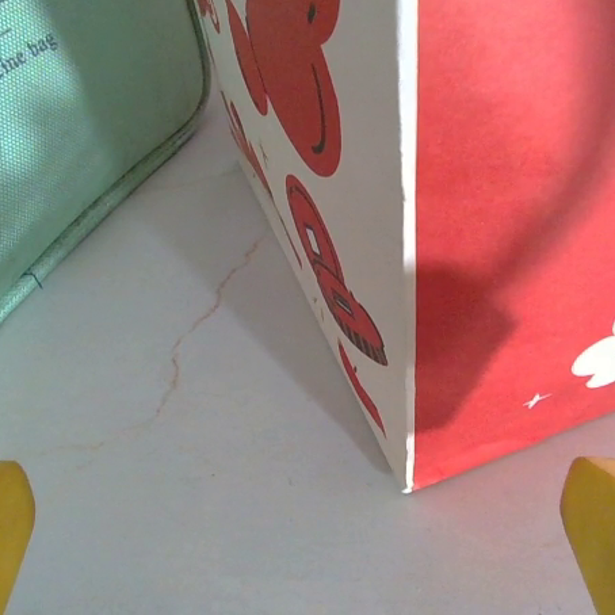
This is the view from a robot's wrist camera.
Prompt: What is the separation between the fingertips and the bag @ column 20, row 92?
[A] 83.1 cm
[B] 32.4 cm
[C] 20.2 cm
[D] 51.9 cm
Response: C

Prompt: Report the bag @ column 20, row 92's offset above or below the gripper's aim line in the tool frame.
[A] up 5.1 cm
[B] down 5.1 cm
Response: A

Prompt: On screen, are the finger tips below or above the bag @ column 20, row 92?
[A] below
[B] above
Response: A

